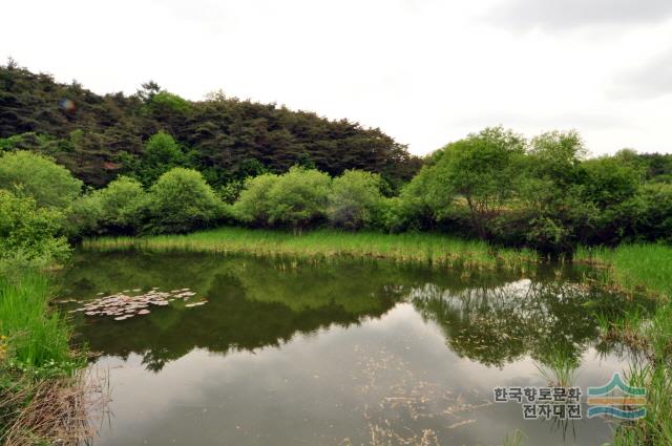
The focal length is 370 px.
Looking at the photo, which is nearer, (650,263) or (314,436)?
(314,436)

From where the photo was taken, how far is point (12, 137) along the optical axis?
3409 centimetres

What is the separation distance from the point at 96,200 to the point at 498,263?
2741 cm

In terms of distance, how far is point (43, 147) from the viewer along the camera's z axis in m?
34.0

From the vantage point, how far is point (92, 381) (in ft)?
22.2

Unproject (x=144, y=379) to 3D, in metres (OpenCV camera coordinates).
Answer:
(-3.70, 3.02, 7.20)

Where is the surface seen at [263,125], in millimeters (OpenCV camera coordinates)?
(-8984, -12022, 45938)

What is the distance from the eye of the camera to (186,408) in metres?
6.12

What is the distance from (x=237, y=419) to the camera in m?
5.75

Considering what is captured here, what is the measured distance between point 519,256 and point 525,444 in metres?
14.5

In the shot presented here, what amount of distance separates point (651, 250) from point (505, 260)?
540 cm

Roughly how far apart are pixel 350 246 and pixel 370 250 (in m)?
1.36

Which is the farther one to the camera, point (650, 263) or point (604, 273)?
point (604, 273)

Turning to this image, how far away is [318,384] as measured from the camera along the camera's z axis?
693 centimetres

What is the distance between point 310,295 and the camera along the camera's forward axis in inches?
537

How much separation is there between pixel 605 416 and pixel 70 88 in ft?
200

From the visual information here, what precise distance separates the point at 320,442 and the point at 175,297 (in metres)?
9.50

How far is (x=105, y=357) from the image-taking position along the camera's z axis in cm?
816

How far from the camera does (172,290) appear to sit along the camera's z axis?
14102 mm

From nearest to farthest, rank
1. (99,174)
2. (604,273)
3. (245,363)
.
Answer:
1. (245,363)
2. (604,273)
3. (99,174)

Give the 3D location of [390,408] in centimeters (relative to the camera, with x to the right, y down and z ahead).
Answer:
(87, 298, 599)

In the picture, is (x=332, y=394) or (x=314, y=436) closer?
(x=314, y=436)

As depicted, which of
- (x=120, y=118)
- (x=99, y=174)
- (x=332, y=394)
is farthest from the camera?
(x=120, y=118)
